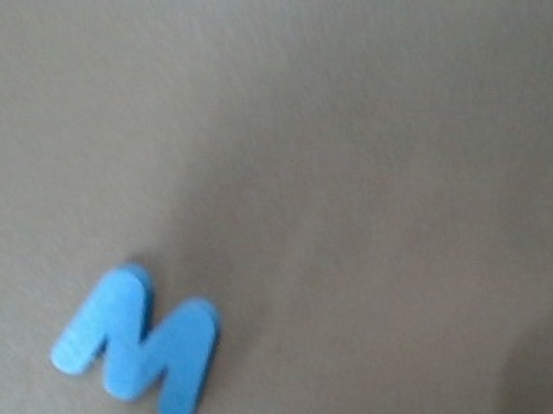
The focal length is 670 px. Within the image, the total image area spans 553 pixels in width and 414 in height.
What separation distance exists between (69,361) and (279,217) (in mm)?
64

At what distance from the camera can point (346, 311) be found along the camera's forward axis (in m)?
0.166

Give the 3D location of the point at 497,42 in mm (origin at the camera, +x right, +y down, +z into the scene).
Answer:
(51, -38, 157)

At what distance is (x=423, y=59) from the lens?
15.9 centimetres

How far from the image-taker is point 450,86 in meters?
0.159

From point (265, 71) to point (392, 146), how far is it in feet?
0.115

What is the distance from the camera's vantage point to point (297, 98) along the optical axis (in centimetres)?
16.2

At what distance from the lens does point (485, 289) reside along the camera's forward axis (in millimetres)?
163

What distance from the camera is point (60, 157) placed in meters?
0.167

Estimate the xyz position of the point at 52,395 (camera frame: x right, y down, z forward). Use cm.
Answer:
(-5.9, 5.0, 17.3)

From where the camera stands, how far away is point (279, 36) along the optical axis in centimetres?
16.1

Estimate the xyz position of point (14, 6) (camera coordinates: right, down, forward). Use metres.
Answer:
(-0.062, -0.047, 0.164)

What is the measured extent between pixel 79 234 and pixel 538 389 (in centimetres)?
12.3

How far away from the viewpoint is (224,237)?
16.6 cm

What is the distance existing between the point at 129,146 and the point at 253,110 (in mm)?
31

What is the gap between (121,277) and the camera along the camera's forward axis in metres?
0.162

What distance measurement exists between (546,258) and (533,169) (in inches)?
0.87

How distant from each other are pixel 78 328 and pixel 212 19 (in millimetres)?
81
